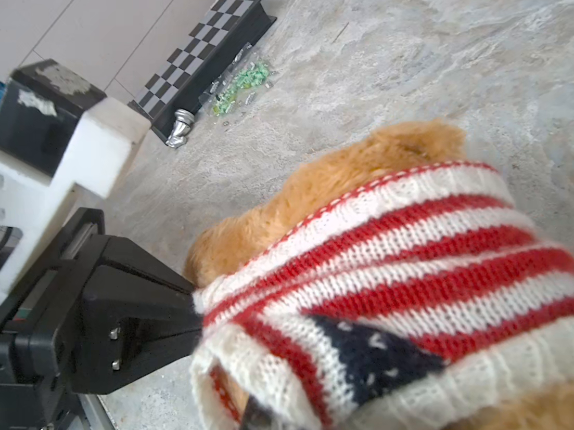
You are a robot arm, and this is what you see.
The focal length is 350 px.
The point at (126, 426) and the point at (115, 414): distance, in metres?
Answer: 0.021 metres
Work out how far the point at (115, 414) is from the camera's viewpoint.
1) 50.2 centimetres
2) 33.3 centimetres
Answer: 2) 33.3 centimetres
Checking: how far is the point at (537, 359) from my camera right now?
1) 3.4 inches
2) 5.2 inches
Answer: 1) 3.4 inches
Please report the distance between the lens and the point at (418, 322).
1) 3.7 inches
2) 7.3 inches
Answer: 1) 3.7 inches
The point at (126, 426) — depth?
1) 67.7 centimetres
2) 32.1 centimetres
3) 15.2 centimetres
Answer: 2) 32.1 centimetres
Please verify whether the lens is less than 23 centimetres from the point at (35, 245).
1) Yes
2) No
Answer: 1) Yes
